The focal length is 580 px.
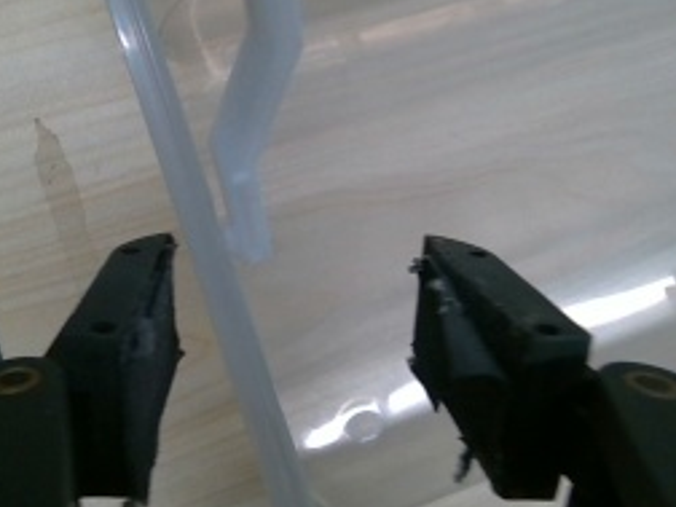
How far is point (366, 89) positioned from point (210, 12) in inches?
2.21

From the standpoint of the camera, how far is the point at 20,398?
6.2cm

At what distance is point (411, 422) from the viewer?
0.612ft

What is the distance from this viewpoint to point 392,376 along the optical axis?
0.612 ft

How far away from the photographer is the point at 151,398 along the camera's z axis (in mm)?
81

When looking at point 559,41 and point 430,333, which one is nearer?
point 430,333

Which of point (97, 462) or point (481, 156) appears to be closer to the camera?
point (97, 462)

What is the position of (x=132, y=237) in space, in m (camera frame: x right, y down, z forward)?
(-0.063, -0.005, 0.171)

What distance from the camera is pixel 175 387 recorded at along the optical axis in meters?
0.170

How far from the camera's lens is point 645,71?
21.6cm

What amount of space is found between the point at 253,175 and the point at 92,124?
53mm

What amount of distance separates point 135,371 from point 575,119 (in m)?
0.180

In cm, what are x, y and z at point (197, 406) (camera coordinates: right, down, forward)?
(-4.3, 4.6, 17.2)

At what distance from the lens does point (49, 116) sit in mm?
169

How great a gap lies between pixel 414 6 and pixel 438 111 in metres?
0.036

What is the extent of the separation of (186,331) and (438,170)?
96 mm

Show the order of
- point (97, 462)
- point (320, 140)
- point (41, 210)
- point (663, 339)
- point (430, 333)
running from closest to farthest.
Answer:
point (97, 462)
point (430, 333)
point (41, 210)
point (320, 140)
point (663, 339)

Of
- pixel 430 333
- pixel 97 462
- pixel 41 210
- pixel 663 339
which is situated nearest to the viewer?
pixel 97 462

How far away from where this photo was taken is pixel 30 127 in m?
0.167

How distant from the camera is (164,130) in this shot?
17.7 cm

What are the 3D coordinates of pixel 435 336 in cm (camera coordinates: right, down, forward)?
(1.5, 1.3, 9.4)

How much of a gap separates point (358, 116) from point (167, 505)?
0.134 m

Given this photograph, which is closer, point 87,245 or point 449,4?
point 87,245
